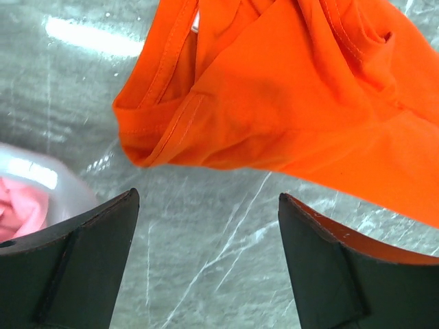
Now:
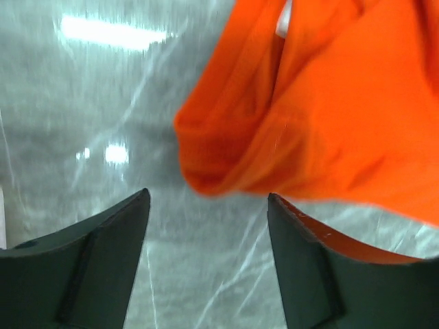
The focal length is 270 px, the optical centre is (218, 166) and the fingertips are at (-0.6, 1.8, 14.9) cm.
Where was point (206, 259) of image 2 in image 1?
[196, 240]
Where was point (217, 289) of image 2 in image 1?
[202, 267]
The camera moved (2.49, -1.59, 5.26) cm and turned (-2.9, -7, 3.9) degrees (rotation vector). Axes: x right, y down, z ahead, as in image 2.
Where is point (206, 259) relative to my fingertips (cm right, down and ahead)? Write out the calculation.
In image 1: (196, 240)
Lens distortion: small
With the camera's turn undone = (196, 240) rotated by (2.9, 7, -3.9) degrees = (234, 226)
Disparity in y = 226 - 259 = -33 px
Pixels from centre = 226 - 166 = 60 px
Depth = (focal length · move down - pixels from centre · move ahead) / disparity = (270 · (-1.59) - 60 · 5.26) / (-33) = (-429.3 - 315.6) / (-33) = -744.9 / (-33) = 22.6 cm
Right of the camera = (x - centre x) · depth / focal length = (206 - 218) · 22.6 / 270 = -1.0 cm
Down from the camera = (y - centre y) · depth / focal length = (259 - 166) · 22.6 / 270 = 7.8 cm
Offset = (right, down, depth) - fingertips = (-1.0, 7.8, 22.6) - (-0.6, 1.8, 14.9) = (-0.4, 6.0, 7.7) cm
Would closing now pinch that exact spot? no
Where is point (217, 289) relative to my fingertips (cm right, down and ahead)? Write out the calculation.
In image 1: (202, 267)
Lens distortion: small
With the camera's turn undone = (202, 267) rotated by (2.9, 7, -3.9) degrees = (241, 252)
Disparity in y = 252 - 289 = -37 px
Pixels from centre = 252 - 166 = 86 px
Depth = (focal length · move down - pixels from centre · move ahead) / disparity = (270 · (-1.59) - 86 · 5.26) / (-37) = (-429.3 - 452.36) / (-37) = -881.66 / (-37) = 23.8 cm
Right of the camera ≈ -0.1 cm
Down from the camera ≈ 11.0 cm
Offset = (right, down, depth) - fingertips = (-0.1, 11.0, 23.8) - (-0.6, 1.8, 14.9) = (0.5, 9.2, 8.9) cm
Would closing now pinch that exact spot? no
